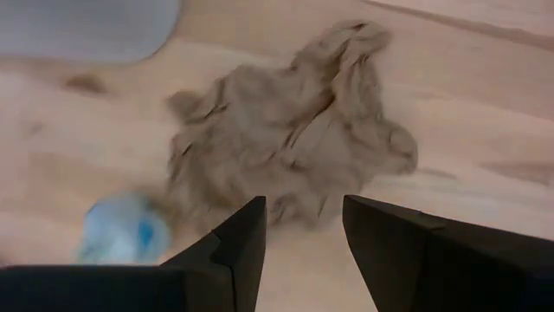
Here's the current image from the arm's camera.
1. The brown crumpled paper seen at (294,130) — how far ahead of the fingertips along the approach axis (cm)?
6.4 cm
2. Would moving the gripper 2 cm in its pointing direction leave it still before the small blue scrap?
Yes
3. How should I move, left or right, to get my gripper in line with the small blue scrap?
Left
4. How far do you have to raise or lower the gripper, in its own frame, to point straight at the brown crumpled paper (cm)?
Up by 1.2 cm
